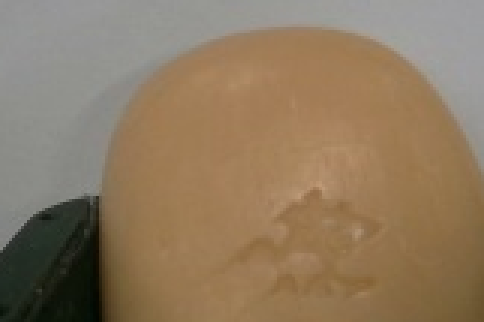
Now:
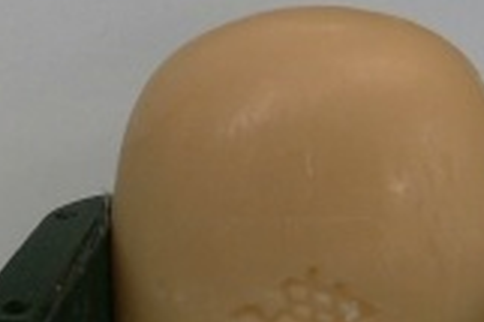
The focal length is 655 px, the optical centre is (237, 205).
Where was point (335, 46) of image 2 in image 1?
moved
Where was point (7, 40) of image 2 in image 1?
out of view
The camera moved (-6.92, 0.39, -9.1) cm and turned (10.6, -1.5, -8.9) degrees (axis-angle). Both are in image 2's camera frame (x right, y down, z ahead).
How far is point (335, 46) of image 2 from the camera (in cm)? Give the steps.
Match in image 1: it moved, so can't triangulate
Depth by eye ≈ 8.0 cm
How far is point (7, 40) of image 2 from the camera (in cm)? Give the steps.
Match in image 1: out of view, so can't triangulate
Depth by eye ≈ 23.4 cm
